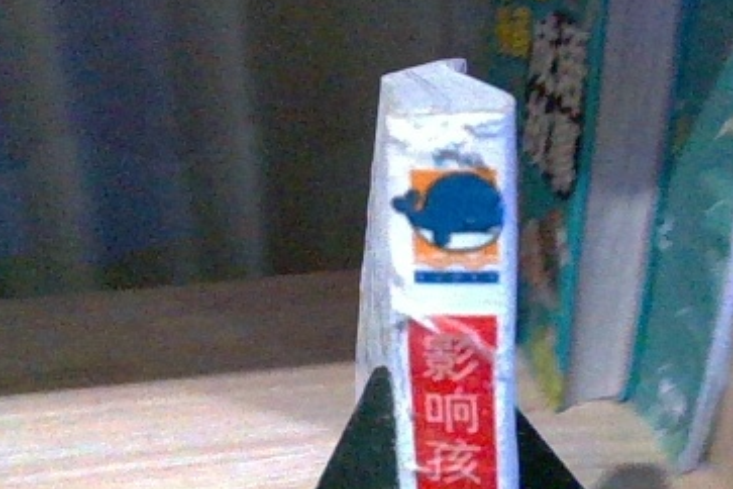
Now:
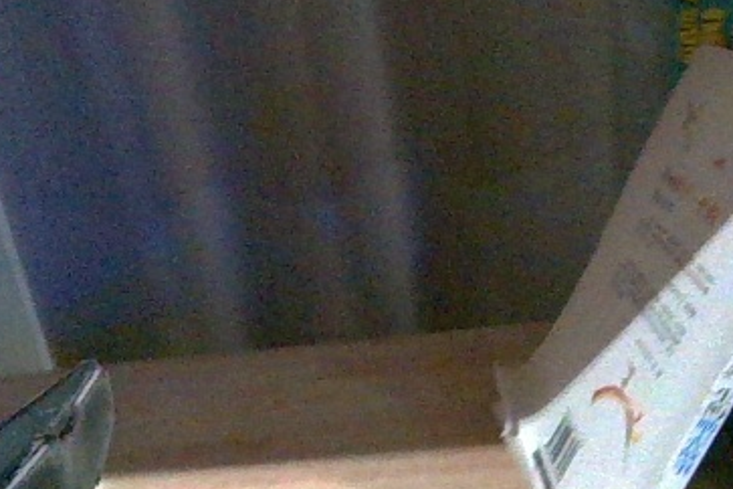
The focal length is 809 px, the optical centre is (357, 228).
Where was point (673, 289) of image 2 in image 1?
hidden
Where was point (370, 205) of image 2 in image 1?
[221, 160]
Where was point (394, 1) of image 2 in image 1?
out of view
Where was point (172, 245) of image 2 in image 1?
[26, 191]
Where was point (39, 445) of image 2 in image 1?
on the gripper
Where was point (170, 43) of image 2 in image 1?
out of view
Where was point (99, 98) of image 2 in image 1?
out of view
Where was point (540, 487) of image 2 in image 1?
hidden
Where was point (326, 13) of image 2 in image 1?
out of view
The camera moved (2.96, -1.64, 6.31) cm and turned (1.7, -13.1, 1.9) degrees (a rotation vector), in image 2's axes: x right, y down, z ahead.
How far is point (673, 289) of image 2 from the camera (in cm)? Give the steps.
Match in image 1: hidden, so can't triangulate
Depth by eye ≈ 30.0 cm
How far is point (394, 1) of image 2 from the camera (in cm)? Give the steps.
Match in image 1: out of view, so can't triangulate
Depth by eye ≈ 54.4 cm
